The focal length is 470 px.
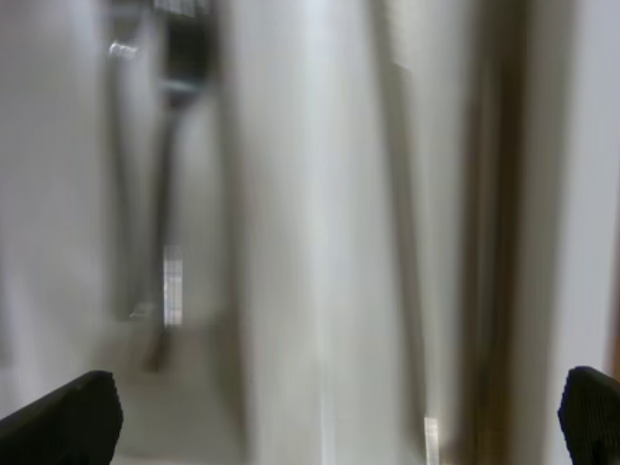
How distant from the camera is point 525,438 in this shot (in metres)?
0.162

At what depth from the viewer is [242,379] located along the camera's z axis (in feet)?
0.722

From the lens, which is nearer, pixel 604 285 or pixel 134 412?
pixel 604 285

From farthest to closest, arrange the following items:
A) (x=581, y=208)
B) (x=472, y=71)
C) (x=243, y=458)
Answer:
1. (x=243, y=458)
2. (x=472, y=71)
3. (x=581, y=208)

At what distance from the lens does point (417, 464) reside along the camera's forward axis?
0.204 m

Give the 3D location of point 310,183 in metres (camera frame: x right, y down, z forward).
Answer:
(0.000, -0.020, 0.193)

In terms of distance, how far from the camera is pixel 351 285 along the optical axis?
7.66 inches

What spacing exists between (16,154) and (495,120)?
8.45 inches

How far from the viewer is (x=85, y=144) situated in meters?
0.216

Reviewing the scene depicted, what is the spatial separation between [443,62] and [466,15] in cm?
1.8

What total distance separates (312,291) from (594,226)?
4.38 inches

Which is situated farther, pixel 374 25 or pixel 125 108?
pixel 125 108

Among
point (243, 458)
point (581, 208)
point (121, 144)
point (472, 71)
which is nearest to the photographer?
point (581, 208)

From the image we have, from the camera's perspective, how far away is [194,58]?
195mm

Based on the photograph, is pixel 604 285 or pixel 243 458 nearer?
pixel 604 285

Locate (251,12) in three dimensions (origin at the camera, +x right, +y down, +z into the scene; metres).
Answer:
(-0.023, -0.087, 0.186)

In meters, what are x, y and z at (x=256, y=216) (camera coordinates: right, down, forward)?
(-0.022, -0.007, 0.203)

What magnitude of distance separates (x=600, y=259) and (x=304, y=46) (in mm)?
130

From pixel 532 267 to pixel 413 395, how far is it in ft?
0.260

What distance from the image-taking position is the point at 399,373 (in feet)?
0.646

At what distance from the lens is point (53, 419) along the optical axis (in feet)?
0.257

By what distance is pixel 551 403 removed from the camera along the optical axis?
13.9cm
